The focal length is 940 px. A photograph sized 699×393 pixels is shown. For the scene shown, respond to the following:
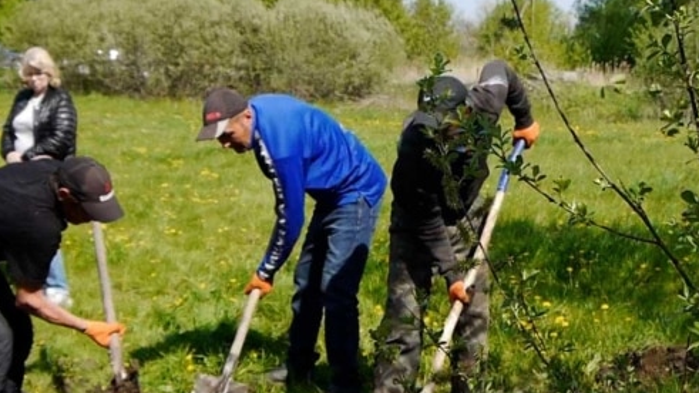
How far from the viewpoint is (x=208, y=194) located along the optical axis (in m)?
10.6

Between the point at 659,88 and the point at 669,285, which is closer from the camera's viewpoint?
the point at 659,88

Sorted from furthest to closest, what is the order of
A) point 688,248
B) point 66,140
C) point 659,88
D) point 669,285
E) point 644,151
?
point 644,151 > point 66,140 > point 669,285 > point 659,88 > point 688,248

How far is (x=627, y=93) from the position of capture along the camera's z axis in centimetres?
252

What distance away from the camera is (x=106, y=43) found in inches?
1187

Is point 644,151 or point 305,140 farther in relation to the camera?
point 644,151

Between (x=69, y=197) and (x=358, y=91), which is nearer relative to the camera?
(x=69, y=197)

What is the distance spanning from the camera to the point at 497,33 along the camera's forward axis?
2613 millimetres

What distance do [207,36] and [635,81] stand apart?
88.5 feet

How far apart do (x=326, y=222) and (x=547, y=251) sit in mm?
2146

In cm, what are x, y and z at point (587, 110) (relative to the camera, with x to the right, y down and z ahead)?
(414, -151, 1613)

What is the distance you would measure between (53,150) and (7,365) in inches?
89.1

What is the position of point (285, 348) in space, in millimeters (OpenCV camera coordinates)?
(-376, 908, 5675)

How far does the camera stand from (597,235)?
684 centimetres

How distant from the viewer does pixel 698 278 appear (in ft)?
7.02

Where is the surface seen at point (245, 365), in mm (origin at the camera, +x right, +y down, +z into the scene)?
(-582, 960, 5415)

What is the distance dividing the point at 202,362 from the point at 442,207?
1978mm

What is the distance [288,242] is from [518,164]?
9.60 ft

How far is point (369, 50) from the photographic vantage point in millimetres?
28515

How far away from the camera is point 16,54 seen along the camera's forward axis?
1337 inches

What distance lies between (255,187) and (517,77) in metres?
6.13

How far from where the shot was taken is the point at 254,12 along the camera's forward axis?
1153 inches

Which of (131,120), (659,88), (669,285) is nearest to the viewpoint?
(659,88)
